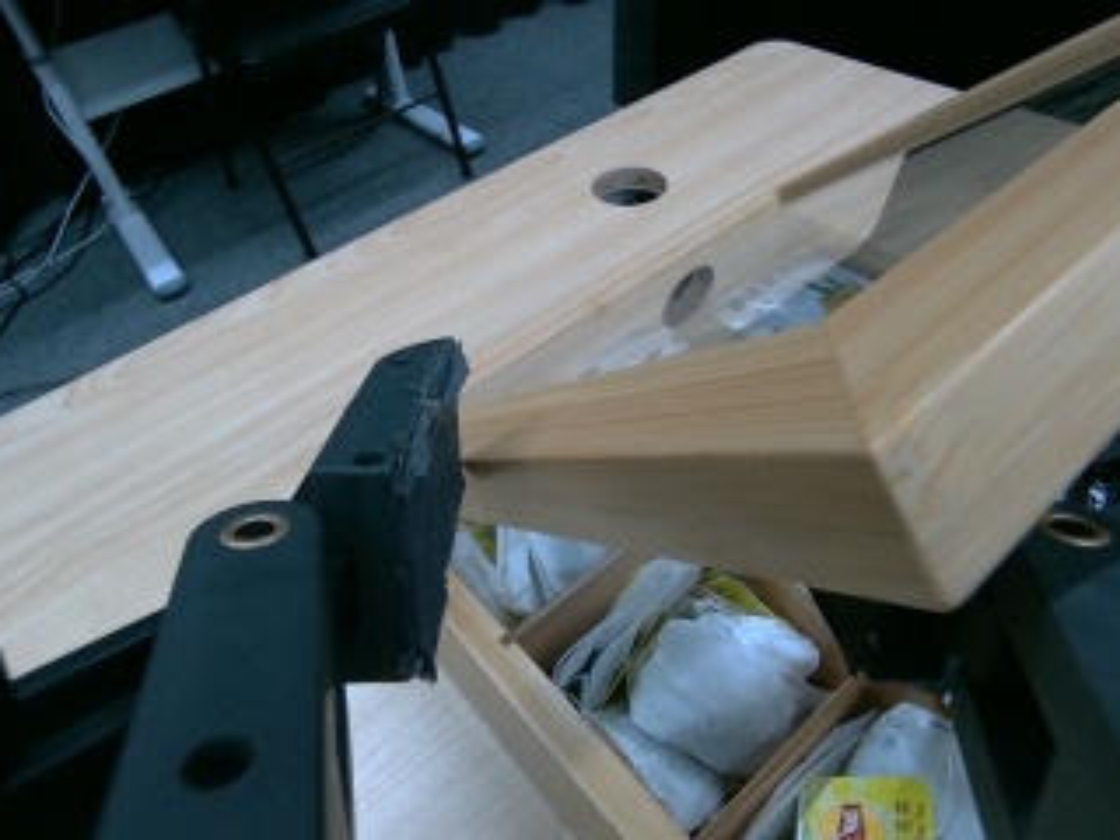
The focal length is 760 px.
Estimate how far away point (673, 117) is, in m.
0.57
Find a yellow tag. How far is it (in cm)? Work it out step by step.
Location: (880, 806)
Edges: (803, 808), (932, 808)
Size in pixels = 932 − 803 = 129 px
Actual size ≈ 3.0 cm
Depth = focal length × actual size ÷ size in pixels = 760 × 3.0 ÷ 129 = 17.7 cm
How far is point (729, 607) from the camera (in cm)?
21.6
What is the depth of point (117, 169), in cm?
183.8
